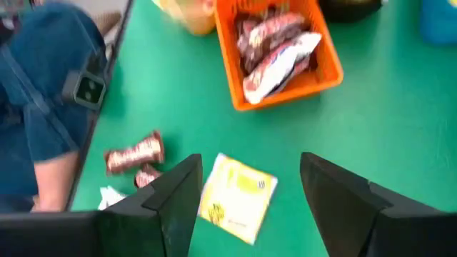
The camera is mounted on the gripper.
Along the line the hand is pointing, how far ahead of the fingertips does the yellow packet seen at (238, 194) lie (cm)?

It's 13.0 cm.

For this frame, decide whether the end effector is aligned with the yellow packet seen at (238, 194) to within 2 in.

No.

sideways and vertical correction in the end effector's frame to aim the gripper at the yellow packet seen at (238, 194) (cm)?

You'd move 0.2 cm right and 11.3 cm down.

